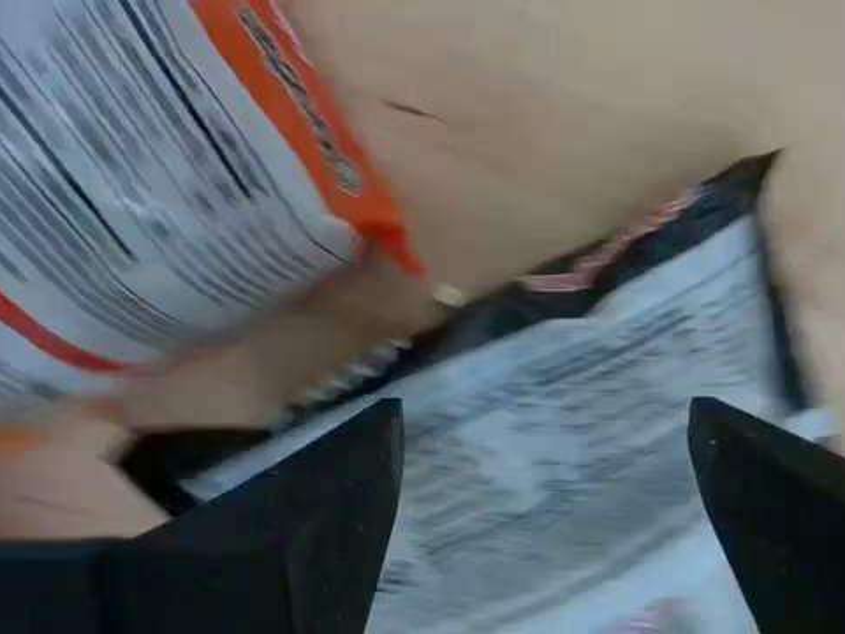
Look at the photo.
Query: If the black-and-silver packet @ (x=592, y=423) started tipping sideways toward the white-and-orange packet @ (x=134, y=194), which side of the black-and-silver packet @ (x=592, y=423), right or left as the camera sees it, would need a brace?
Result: left
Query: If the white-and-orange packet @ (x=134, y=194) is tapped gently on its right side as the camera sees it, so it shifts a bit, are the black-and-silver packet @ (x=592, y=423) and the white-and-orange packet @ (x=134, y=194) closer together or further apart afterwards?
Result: further apart
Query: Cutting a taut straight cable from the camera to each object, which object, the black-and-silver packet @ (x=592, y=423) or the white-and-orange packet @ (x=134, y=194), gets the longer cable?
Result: the black-and-silver packet
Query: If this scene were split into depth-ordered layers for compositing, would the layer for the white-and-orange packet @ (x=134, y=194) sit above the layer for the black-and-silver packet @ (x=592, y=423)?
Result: yes
